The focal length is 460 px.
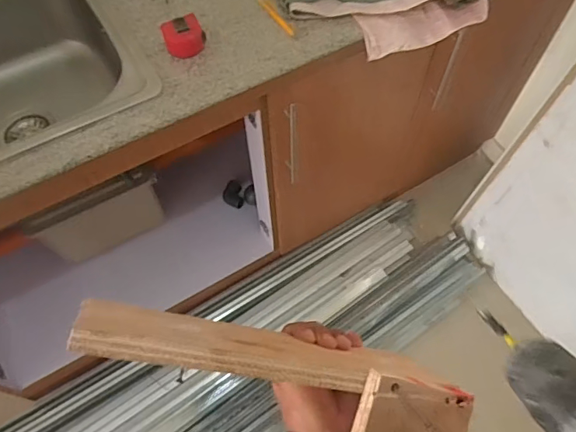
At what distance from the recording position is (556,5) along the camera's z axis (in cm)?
115.9

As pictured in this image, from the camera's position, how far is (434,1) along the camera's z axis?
795 millimetres

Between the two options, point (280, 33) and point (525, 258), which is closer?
point (280, 33)

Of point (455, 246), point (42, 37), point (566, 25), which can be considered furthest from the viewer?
point (455, 246)

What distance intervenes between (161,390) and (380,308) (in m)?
0.65

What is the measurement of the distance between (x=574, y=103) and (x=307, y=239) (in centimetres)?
75.3

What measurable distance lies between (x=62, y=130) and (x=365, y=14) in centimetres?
51.3

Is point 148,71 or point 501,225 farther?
point 501,225

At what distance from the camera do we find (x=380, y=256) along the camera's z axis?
1402 millimetres

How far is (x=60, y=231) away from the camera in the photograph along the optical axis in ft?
3.85

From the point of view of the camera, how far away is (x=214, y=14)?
77.5 centimetres

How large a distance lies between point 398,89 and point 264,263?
2.017ft

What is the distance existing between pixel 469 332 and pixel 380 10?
3.146ft

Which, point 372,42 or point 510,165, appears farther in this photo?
point 510,165

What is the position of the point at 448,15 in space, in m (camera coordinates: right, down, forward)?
(0.279, -0.346, 0.792)

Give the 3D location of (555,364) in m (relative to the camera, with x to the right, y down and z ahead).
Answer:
(0.147, 0.082, 0.252)

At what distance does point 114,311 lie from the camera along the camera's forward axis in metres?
0.37

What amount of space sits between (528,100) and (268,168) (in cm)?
89.9

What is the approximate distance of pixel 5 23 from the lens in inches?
37.70

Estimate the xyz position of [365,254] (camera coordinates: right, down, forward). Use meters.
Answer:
(0.237, 0.117, 1.397)

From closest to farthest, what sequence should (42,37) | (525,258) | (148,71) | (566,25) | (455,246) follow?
(148,71)
(42,37)
(566,25)
(525,258)
(455,246)

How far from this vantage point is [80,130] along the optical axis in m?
0.66

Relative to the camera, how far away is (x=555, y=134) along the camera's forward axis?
1.09 meters
